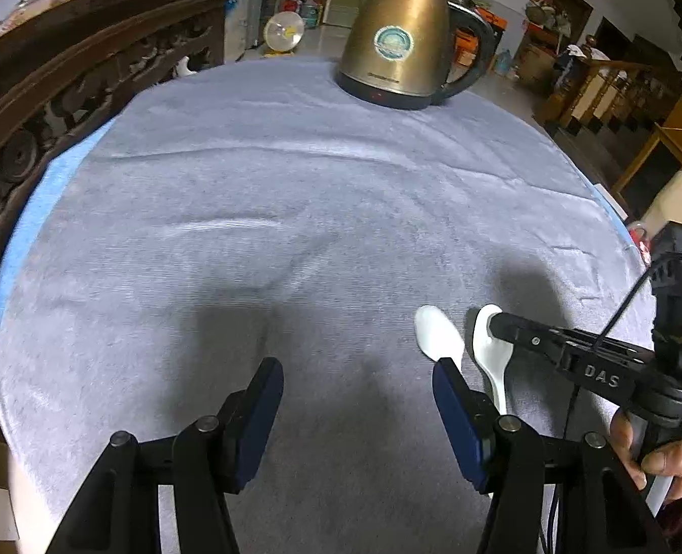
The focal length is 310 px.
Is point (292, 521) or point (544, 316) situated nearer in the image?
point (292, 521)

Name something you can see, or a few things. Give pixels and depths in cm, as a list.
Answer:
- brass-coloured kettle [399,41]: 31.2 cm
- grey cloth [280,201]: 24.7 cm

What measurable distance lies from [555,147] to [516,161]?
221mm

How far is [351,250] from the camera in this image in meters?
0.23

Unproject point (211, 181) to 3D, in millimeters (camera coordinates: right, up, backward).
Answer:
(-115, 84, -248)

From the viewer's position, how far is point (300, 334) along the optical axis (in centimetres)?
18.7

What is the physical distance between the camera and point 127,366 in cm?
15.3

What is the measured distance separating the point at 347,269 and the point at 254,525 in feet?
0.58

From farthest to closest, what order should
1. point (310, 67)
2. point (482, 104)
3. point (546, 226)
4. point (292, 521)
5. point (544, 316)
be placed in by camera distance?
point (482, 104)
point (310, 67)
point (546, 226)
point (544, 316)
point (292, 521)

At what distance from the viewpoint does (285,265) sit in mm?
213

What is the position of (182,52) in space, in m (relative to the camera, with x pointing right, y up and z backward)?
(-0.339, 0.474, -0.461)

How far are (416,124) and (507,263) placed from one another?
229 millimetres

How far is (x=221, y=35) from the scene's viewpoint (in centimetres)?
59.7

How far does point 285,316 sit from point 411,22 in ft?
1.28

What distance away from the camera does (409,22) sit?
29.4 centimetres

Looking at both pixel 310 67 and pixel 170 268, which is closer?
pixel 170 268

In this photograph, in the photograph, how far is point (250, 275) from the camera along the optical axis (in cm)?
20.4

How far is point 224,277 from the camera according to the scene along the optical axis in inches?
7.86
